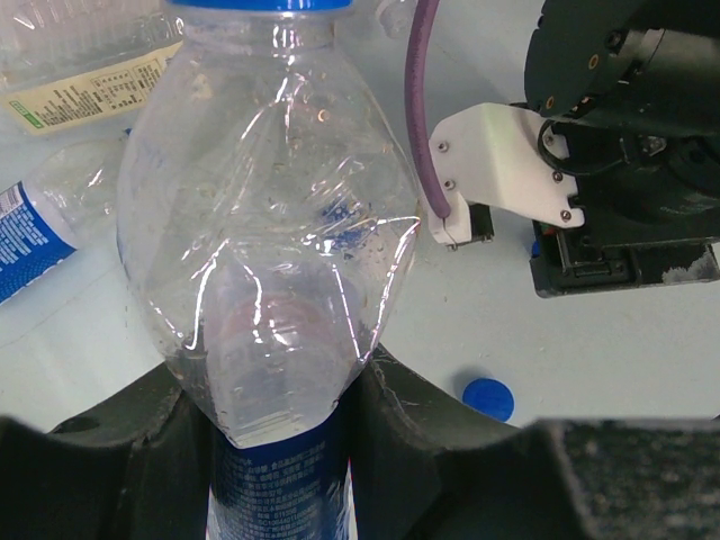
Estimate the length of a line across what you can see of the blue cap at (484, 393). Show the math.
Real size ≈ 3.2 cm
Opposite edges: (466, 385), (513, 408)
Size in the image = √((513 − 466)² + (408 − 385)²) = 52 px
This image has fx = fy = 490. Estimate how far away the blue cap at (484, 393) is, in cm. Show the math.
Depth = focal length × real size / size in the image = 490 × 3.2 / 52 = 30.2 cm
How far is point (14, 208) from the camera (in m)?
0.304
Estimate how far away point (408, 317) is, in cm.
33.4
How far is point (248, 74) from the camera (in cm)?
7.8
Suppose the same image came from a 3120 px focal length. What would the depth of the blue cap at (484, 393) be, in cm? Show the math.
Depth = focal length × real size / size in the image = 3120 × 3.2 / 52 = 192.0 cm
